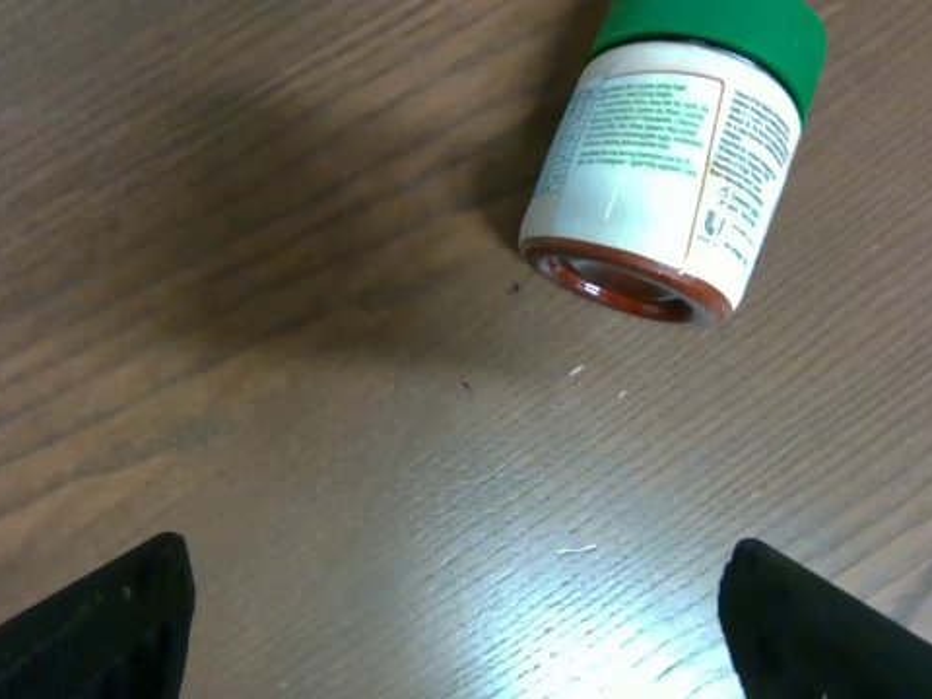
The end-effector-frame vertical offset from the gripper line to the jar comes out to 4.5 cm up.
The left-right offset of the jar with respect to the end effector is 5.0 cm right.
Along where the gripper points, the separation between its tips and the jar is 8.5 cm.
